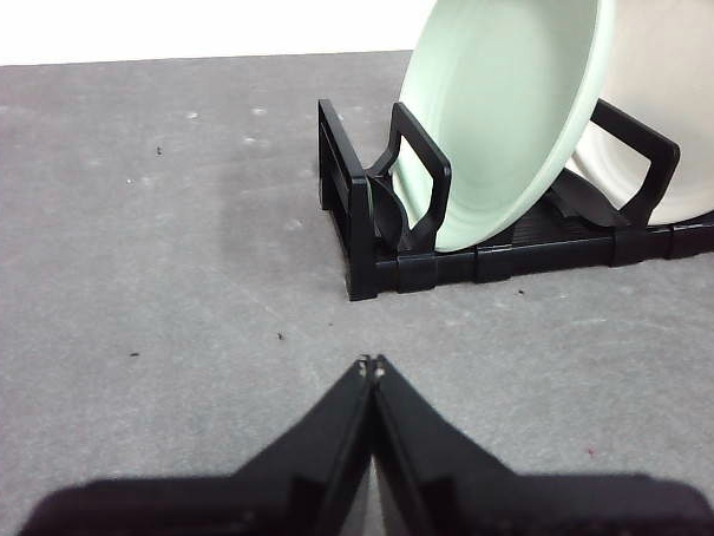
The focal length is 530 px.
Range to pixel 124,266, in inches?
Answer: 13.0 inches
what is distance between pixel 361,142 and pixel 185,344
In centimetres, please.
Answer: 27.4 centimetres
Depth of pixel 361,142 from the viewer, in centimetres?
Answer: 48.6 centimetres
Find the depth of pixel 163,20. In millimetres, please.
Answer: 658 millimetres
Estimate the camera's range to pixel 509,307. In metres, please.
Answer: 0.306 metres
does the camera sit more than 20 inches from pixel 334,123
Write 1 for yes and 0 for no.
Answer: 0
